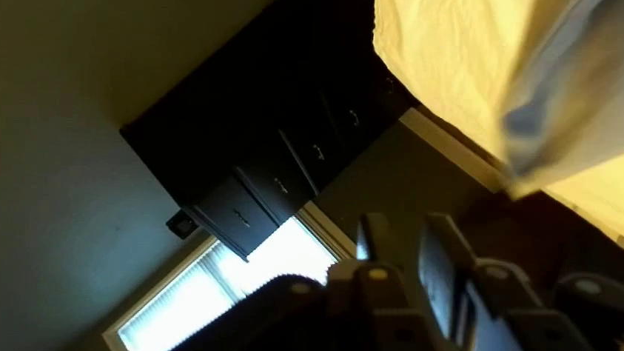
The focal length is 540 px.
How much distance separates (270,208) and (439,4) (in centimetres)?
175.1

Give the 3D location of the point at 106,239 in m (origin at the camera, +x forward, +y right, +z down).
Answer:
(2.356, -0.900, 0.282)

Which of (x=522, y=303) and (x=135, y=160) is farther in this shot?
(x=135, y=160)

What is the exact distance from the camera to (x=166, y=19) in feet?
6.28

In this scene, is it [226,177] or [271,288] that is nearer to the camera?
[271,288]

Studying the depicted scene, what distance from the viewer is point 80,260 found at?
7.695 ft

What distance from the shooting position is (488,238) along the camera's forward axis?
228.7 centimetres

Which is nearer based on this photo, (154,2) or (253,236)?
(154,2)

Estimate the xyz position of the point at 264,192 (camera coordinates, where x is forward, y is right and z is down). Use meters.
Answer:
(2.279, -0.200, 0.071)

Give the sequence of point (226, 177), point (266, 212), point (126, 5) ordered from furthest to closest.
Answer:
point (266, 212) → point (226, 177) → point (126, 5)

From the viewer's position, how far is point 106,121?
2003 millimetres

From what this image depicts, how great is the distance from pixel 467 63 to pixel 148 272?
2.30 m

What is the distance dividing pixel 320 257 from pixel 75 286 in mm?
1154

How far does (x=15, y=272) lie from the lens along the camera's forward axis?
2188 millimetres

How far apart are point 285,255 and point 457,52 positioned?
7.058 ft

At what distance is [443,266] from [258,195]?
6.972 ft

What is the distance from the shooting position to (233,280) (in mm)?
2743

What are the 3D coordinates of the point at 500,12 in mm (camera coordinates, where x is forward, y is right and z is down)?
(588, 199, -172)

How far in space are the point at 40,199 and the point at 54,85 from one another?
49.0cm

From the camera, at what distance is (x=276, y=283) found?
0.12m

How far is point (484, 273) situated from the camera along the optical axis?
0.424 feet

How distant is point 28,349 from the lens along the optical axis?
8.216 ft

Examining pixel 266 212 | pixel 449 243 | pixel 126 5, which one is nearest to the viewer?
pixel 449 243
